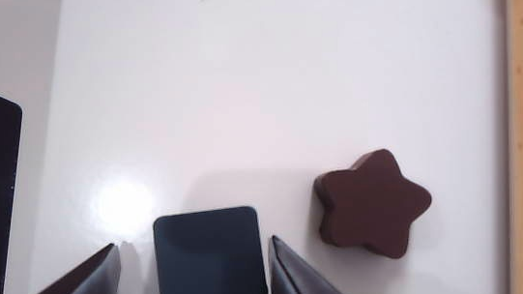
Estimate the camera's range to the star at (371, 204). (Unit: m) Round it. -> 0.13 m.
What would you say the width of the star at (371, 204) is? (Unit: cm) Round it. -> 3 cm.
